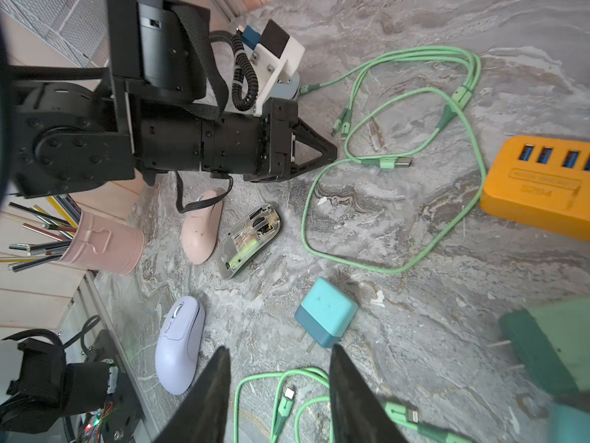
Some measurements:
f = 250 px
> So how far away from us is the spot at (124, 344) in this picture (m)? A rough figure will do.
0.41 m
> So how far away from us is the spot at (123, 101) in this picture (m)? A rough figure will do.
0.17 m
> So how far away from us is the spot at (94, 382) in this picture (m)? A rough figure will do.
0.34 m
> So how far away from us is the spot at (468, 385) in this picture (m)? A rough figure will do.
0.18 m
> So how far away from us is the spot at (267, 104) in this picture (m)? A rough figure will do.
0.24 m
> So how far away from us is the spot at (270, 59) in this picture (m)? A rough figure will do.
0.25 m
